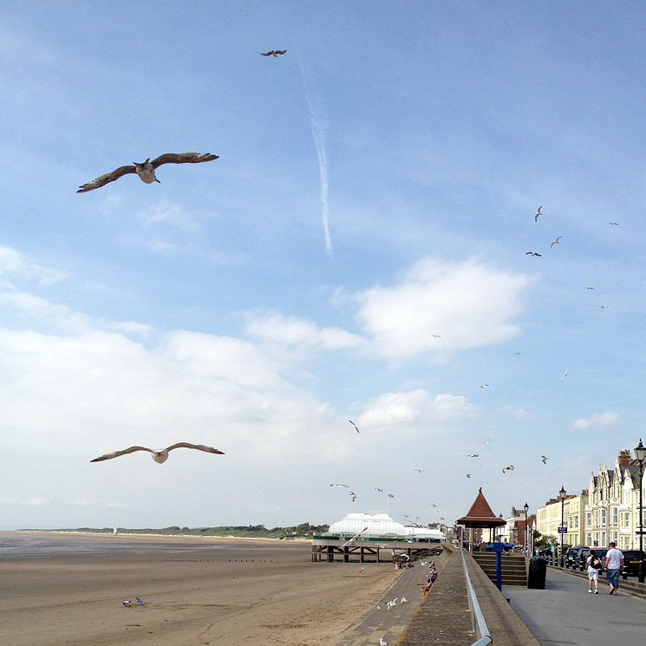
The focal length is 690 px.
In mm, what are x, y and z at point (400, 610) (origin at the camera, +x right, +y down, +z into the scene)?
(2374, 8829, 21125)

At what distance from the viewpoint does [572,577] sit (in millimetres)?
32344

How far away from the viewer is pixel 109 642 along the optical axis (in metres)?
17.9

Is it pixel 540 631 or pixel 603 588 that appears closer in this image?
pixel 540 631

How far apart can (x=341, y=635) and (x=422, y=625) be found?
666cm

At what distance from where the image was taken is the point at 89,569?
156 ft

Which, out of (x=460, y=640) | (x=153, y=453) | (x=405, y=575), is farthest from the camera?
(x=405, y=575)

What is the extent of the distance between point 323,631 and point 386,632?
3.14m

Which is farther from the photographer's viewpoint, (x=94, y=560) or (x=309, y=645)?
(x=94, y=560)

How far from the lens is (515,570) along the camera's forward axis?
25.0m

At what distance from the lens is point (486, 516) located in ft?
113

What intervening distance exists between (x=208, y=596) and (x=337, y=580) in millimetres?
14366

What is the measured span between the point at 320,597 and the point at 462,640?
75.0ft

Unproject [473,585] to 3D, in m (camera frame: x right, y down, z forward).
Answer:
(3.12, 5.44, 14.21)

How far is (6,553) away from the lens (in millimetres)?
68438

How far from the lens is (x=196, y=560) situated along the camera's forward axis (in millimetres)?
63562

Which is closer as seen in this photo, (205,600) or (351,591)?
(205,600)

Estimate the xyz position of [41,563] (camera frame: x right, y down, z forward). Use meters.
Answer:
(-21.78, 18.56, 53.06)

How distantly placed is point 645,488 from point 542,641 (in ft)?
223

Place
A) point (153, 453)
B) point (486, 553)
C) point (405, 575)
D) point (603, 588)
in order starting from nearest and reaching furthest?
1. point (153, 453)
2. point (603, 588)
3. point (486, 553)
4. point (405, 575)

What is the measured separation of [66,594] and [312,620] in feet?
45.8

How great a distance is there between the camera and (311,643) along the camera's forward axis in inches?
664

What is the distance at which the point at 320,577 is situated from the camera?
45500 millimetres
